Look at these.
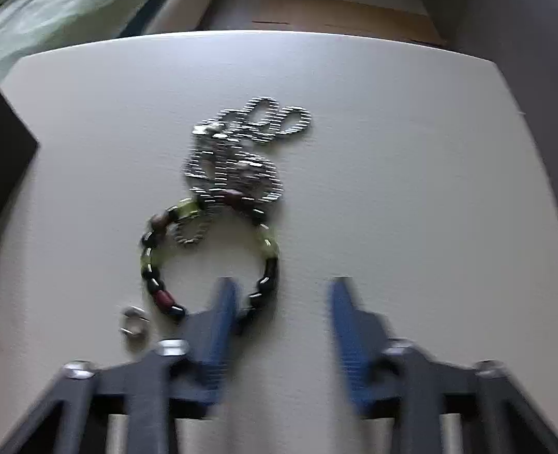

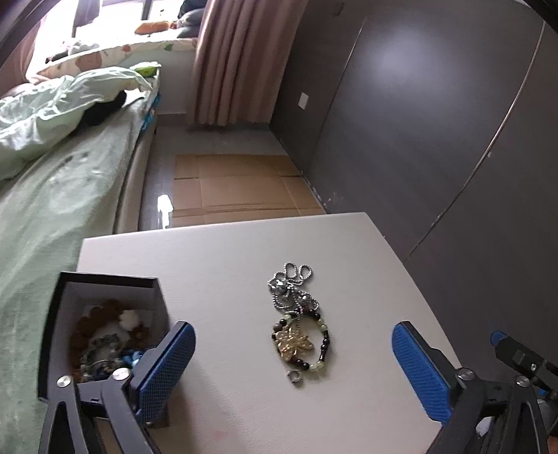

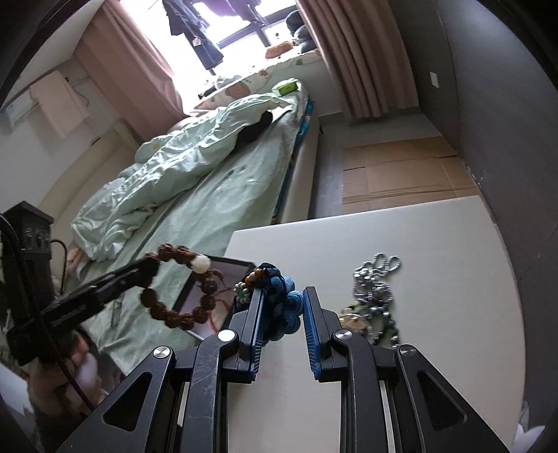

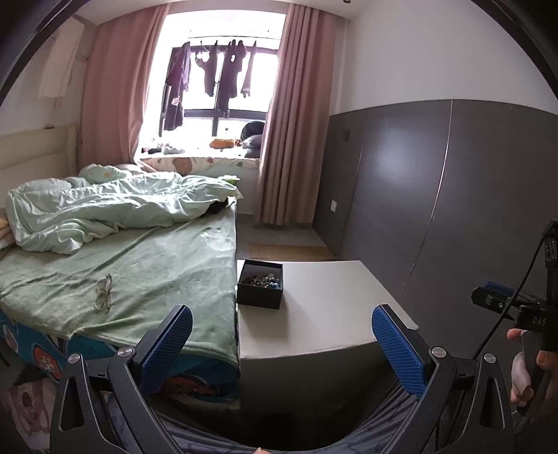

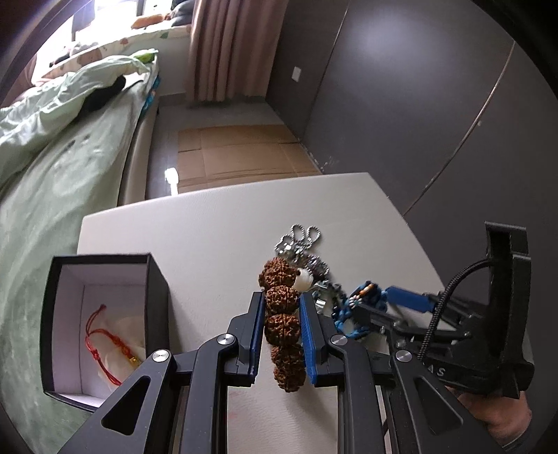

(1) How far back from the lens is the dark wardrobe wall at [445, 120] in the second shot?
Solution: 0.507 m
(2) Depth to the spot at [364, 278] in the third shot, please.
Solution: 0.236 m
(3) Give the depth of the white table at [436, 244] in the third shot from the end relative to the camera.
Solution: 0.216 m
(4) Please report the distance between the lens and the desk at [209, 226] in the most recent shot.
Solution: 0.219 m
